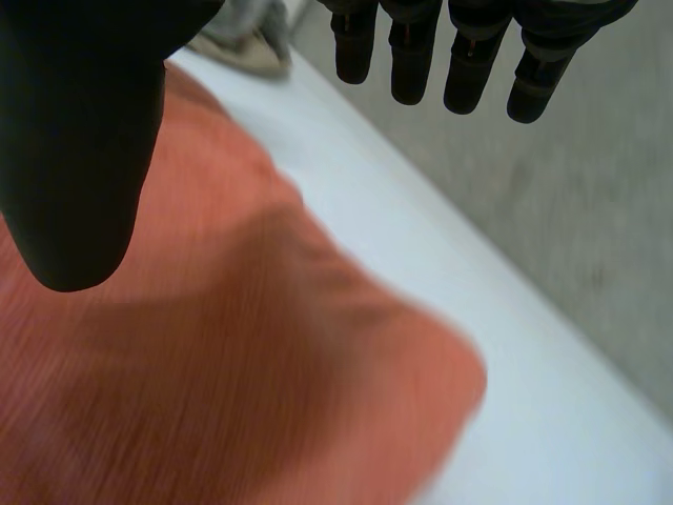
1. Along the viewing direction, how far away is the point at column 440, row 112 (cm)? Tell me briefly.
71.3 cm or so.
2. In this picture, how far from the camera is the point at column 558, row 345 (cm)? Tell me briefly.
49.2 cm.
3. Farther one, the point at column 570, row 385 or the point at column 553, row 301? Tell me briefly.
The point at column 553, row 301, I'd say.
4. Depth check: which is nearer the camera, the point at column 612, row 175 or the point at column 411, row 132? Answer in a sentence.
The point at column 612, row 175 is closer to the camera.
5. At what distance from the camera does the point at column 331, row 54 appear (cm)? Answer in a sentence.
That's 85.5 cm.
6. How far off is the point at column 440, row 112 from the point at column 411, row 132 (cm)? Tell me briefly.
Straight line: 6.0 cm.
